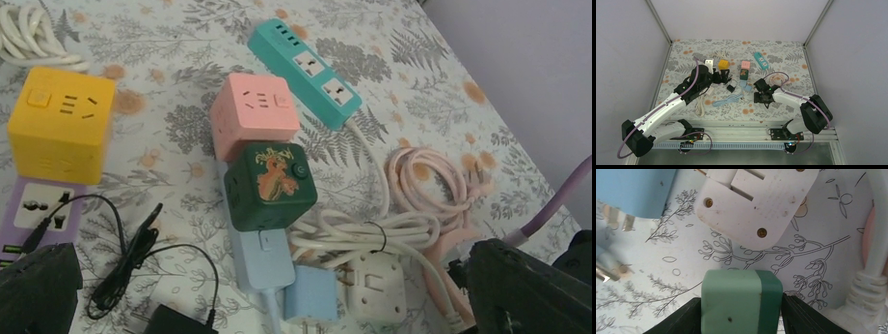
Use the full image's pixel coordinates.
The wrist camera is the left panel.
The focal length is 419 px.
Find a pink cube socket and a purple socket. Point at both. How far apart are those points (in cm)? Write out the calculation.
Pink cube socket: pixel (254, 111), depth ≈ 35.9 cm
Purple socket: pixel (36, 217), depth ≈ 29.3 cm
Gap in the image plane ≈ 17.0 cm
Depth gap = 35.9 − 29.3 = 6.6 cm
Straight-line distance = √(gap in the image plane² + depth gap²) = √(17.0² + 6.6²) = 18.2 cm
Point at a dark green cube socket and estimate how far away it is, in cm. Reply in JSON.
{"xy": [269, 185], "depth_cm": 32.2}
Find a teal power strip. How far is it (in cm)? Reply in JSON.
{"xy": [305, 68], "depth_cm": 51.1}
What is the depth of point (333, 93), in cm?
50.4
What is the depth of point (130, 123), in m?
0.40
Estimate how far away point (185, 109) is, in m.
0.44
